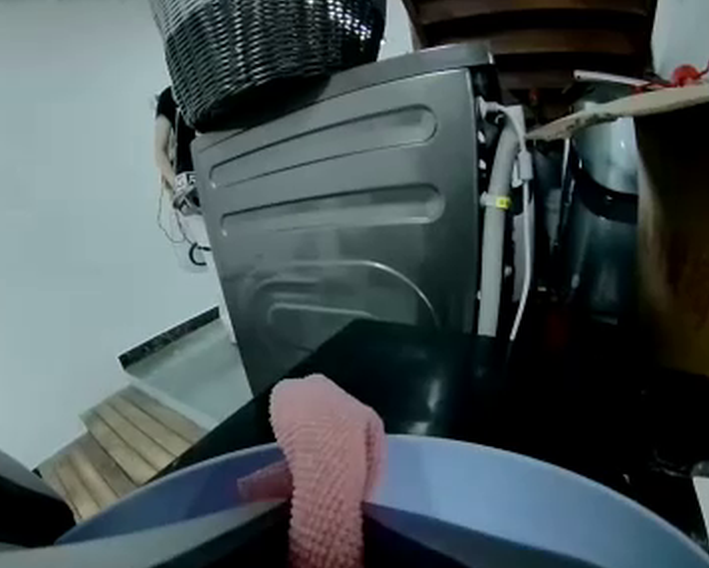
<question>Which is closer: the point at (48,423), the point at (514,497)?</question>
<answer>the point at (514,497)</answer>
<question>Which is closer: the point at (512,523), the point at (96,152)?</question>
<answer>the point at (512,523)</answer>
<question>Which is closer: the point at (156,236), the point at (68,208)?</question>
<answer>the point at (68,208)</answer>
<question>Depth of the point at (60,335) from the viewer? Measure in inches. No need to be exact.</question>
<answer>44 inches</answer>
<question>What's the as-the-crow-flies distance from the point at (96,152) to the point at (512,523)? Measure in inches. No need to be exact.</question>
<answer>81 inches</answer>
